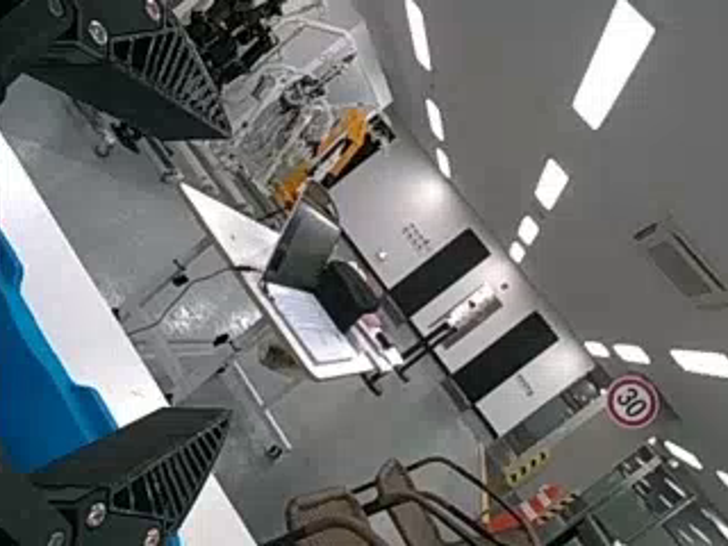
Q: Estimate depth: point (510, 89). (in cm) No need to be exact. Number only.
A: 452
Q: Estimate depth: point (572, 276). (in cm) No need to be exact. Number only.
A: 676
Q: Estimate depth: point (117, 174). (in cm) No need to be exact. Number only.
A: 303
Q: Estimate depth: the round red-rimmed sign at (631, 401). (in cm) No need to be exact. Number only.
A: 432
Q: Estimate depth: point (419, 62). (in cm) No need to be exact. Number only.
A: 624
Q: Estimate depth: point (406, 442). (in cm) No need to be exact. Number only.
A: 461
